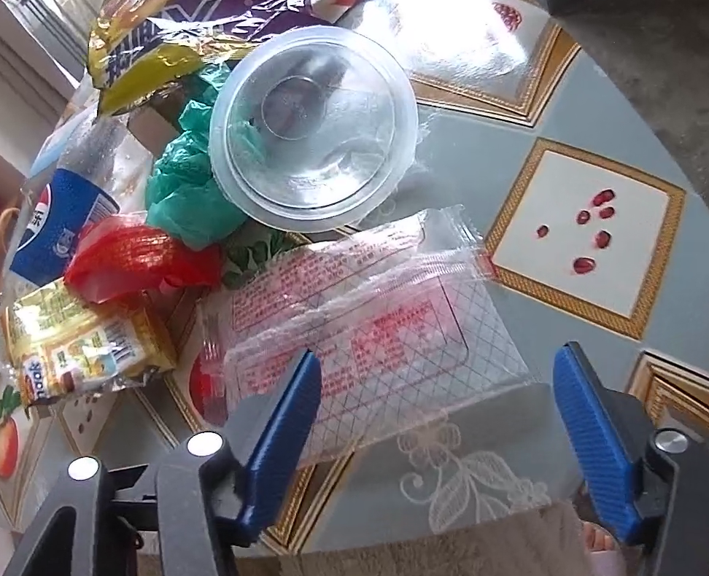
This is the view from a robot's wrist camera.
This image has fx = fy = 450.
In this image, the depth of the round tabletop at (591, 171) is roughly 6.2 inches.
The estimated depth of point (206, 477) from the camera is 3.0 inches.
Comparing point (675, 477) and point (225, 149), the more distant object is point (225, 149).
Relative to the camera, point (121, 52) sits at a depth of 9.2 inches.
Point (675, 477) and the round tabletop at (591, 171) sit about 5.4 inches from each other.
Seen from the camera, point (426, 275) lies at a depth of 6.4 inches.
Point (426, 275) and point (225, 149) are 3.6 inches apart.
The depth of point (469, 282) is 6.1 inches.
